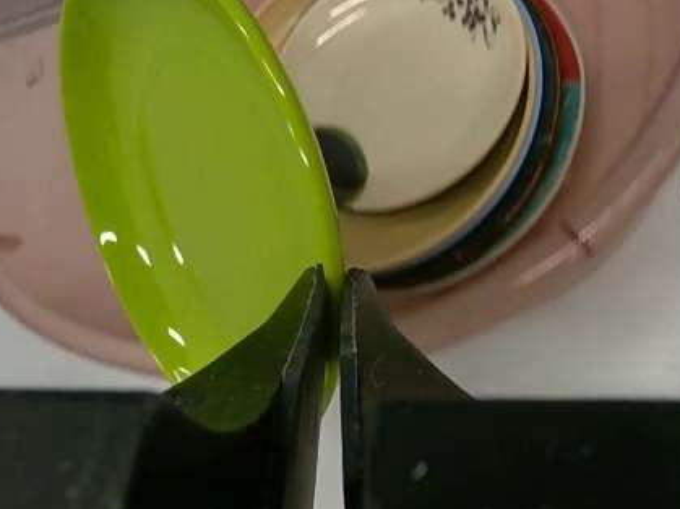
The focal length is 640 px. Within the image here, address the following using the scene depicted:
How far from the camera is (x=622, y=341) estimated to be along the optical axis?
1.034 ft

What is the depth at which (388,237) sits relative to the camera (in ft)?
1.101

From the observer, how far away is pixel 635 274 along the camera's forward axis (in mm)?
318

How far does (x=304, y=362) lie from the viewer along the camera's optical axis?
95 millimetres

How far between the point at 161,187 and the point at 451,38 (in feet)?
0.627

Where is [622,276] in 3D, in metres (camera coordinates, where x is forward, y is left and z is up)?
(0.321, -0.145, -0.011)

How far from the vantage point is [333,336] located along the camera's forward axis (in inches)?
4.06

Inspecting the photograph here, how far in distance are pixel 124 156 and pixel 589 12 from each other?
27.7 centimetres

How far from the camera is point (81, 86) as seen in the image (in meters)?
0.221

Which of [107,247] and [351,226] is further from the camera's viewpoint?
[351,226]

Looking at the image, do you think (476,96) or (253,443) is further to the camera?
(476,96)

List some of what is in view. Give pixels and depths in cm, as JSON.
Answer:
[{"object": "green plate", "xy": [193, 158], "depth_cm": 20.9}, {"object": "cream plate", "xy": [413, 76], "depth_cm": 34.6}]

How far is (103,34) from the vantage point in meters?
0.209

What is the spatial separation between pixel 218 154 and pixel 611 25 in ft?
0.864

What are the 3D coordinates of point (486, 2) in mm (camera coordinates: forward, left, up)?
(327, -78, 134)

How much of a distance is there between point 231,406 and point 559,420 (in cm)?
4.9

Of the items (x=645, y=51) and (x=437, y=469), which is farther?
(x=645, y=51)

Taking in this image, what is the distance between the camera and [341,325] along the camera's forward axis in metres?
0.108
